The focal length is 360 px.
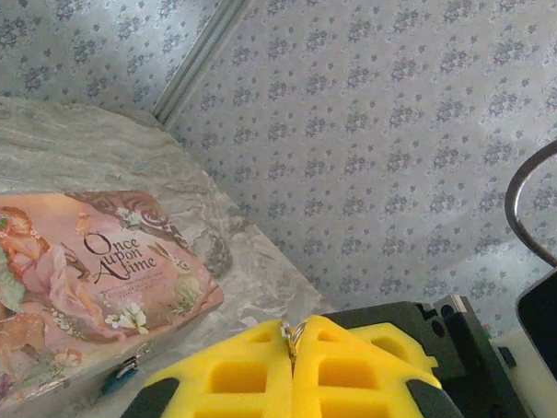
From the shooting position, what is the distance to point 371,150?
0.724 metres

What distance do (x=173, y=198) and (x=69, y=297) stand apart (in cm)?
36.2

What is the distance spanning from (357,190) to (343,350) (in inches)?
27.35

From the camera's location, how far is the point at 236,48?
0.799 meters

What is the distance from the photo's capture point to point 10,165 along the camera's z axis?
18.36 inches

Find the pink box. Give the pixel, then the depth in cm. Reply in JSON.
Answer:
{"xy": [80, 279], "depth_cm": 31.7}

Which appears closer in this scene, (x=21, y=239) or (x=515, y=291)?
(x=21, y=239)

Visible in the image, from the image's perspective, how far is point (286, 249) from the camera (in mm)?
832

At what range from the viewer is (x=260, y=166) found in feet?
2.705

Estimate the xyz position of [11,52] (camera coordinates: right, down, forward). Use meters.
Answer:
(-0.386, -0.226, 0.523)

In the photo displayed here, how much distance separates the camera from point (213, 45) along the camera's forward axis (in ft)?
2.628

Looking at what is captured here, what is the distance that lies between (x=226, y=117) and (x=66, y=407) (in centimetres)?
65.0

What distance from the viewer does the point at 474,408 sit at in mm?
117

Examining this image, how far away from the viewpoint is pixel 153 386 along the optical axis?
63 mm

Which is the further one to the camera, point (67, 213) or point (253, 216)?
point (253, 216)

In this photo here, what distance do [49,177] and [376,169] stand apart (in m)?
0.562

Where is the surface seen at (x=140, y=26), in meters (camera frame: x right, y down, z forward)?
(-0.252, -0.334, 0.656)

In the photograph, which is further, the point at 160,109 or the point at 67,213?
the point at 160,109
